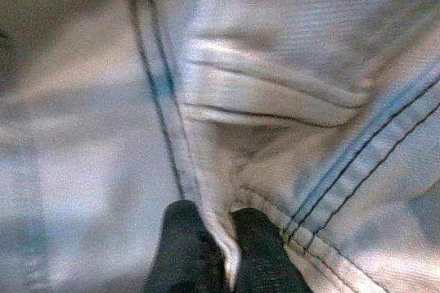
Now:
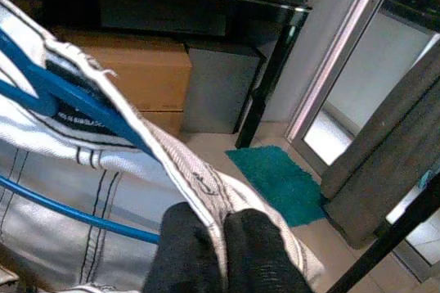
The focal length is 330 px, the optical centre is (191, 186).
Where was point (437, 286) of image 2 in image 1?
out of view
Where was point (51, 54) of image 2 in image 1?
out of view
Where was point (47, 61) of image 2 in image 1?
out of view
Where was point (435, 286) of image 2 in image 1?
out of view
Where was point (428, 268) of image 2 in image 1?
out of view
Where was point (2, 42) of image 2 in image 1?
out of view
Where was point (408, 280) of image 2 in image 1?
out of view
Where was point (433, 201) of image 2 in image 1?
out of view
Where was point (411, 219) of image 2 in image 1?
out of view
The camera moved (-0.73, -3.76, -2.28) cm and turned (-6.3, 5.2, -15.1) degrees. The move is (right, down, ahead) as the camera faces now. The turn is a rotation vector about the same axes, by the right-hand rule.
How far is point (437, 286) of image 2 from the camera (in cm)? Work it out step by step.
Match in image 1: out of view, so can't triangulate
Depth ≈ 106.0 cm
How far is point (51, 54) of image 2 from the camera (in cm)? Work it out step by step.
Match in image 1: out of view, so can't triangulate
Depth ≈ 9.2 cm
